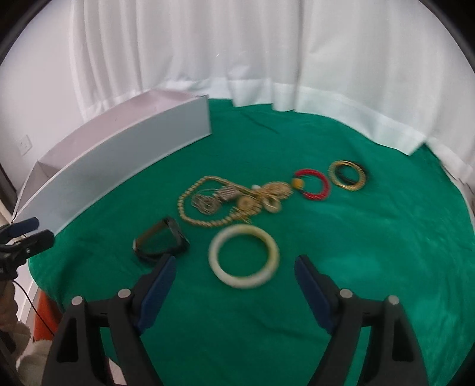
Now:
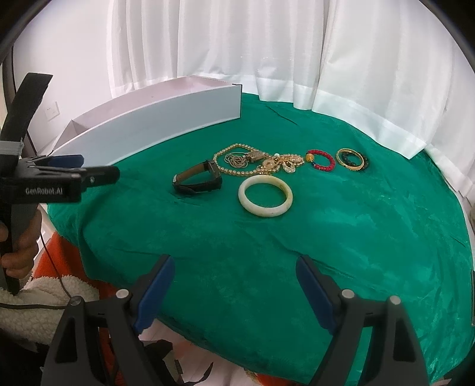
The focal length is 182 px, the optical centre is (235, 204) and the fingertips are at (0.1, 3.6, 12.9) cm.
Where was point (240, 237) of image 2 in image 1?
[215, 322]
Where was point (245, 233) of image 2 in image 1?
[220, 318]
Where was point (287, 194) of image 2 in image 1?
[271, 251]
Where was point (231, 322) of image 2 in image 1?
out of view
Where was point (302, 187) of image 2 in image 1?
[290, 233]
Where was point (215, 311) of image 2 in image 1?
out of view
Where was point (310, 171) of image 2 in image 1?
[299, 205]
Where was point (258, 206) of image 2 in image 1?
[235, 278]
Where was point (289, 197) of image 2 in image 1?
[274, 257]
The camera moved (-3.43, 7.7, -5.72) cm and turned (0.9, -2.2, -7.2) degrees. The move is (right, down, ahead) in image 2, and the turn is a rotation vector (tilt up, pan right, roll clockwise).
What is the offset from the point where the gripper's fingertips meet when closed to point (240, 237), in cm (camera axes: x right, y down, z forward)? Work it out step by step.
Same point in image 1: (215, 322)
Lens distortion: too large to triangulate
Estimated depth ~ 20.9 cm
Right of the camera = (x - centre x) * depth / focal length = (240 - 235) * 20.9 / 182 = 0.6 cm
Down from the camera = (y - centre y) * depth / focal length = (237 - 204) * 20.9 / 182 = 3.8 cm
From the fingertips = (right, down, depth) - fingertips = (0.6, 3.8, 20.9) - (0.1, 3.6, 12.9) = (0.5, 0.2, 8.0) cm
Between the fingers? no
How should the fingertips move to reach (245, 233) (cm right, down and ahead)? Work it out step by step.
Same point in image 1: (220, 318)
Lens distortion: too large to triangulate
Estimated depth ~ 21.3 cm
Right of the camera = (x - centre x) * depth / focal length = (245 - 235) * 21.3 / 182 = 1.2 cm
Down from the camera = (y - centre y) * depth / focal length = (233 - 204) * 21.3 / 182 = 3.4 cm
From the fingertips = (right, down, depth) - fingertips = (1.2, 3.4, 21.3) - (0.1, 3.6, 12.9) = (1.1, -0.2, 8.4) cm
Between the fingers? no
